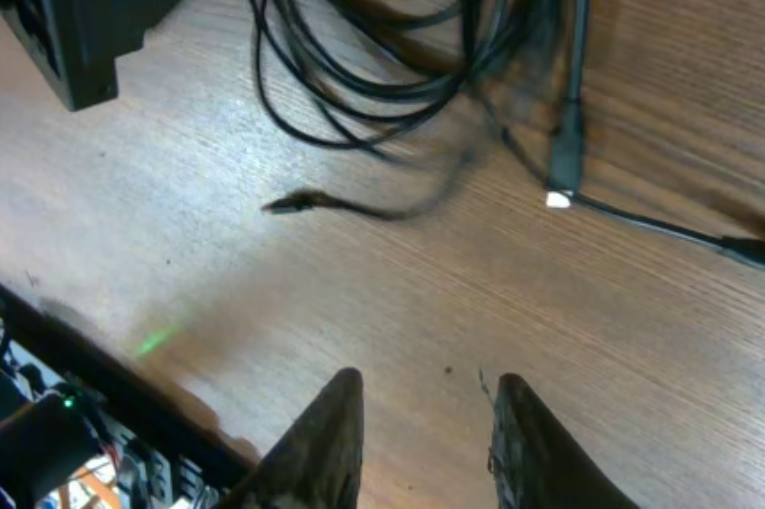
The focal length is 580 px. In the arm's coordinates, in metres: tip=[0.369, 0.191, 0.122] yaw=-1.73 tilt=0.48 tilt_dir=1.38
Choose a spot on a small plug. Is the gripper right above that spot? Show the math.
Small plug: pixel (567, 151)
Where the gripper would land: (609, 153)
Error right in the image ≈ -0.015 m
Error up in the image ≈ -0.001 m
Image right, in the arm's axes = (cos(yaw), sin(yaw)) = (cos(-1.73), sin(-1.73)) = (-0.159, -0.987)
Image up, in the arm's axes = (-sin(yaw), cos(yaw)) = (0.987, -0.159)
Move = error right × image right + error up × image up = -0.015 × (-0.159, -0.987) + (-0.001) × (0.987, -0.159) = (0.001, 0.015) m
Goal = tip + move = (0.369, 0.191) + (0.001, 0.015) = (0.370, 0.206) m
Length of the move = √(0.001² + 0.015²) = 0.015 m
Lined up (within 0.02 m)? 0.015 < 0.02, so yes
